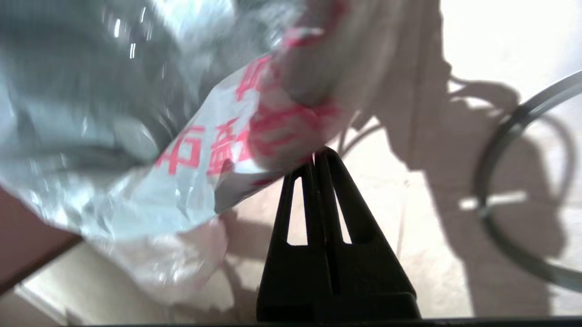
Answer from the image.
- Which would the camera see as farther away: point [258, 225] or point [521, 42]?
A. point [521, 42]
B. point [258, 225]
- B
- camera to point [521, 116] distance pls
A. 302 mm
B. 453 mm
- A
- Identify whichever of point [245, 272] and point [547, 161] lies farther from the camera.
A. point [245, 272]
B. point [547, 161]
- A
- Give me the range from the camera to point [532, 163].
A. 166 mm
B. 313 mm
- B
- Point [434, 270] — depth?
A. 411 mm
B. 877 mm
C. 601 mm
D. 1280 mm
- A
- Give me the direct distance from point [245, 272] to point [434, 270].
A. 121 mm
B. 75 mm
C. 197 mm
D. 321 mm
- D
